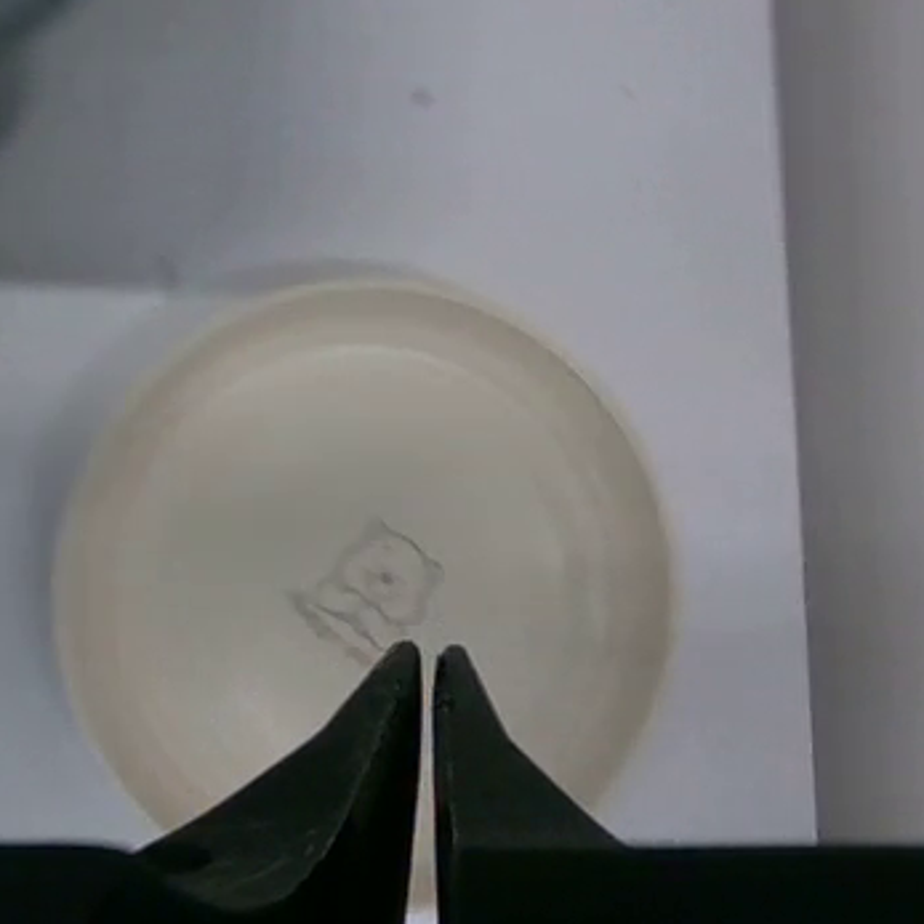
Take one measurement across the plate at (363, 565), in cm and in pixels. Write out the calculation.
Physical size ≈ 21.0 cm
Edge pixels: (57, 565), (666, 534)
Size in pixels = √((666 − 57)² + (565 − 534)²) = 610 px
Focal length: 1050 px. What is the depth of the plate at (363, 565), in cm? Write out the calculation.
Distance = focal length × physical size ÷ size in pixels = 1050 × 21.0 ÷ 610 = 36.1 cm
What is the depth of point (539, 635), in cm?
36.9
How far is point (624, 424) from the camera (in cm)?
38.1
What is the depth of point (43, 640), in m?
0.322
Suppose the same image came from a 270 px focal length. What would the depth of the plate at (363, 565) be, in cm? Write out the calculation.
Distance = focal length × physical size ÷ size in pixels = 270 × 21.0 ÷ 610 = 9.3 cm
